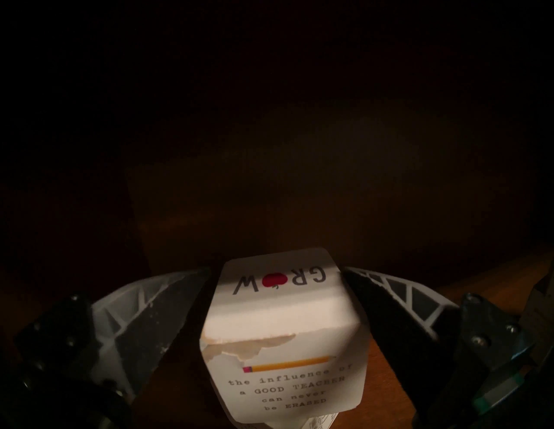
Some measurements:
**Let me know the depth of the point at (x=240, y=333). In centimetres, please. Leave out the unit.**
8.4

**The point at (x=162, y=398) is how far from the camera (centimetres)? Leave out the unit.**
18.2

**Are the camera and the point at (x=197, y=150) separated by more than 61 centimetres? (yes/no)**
No

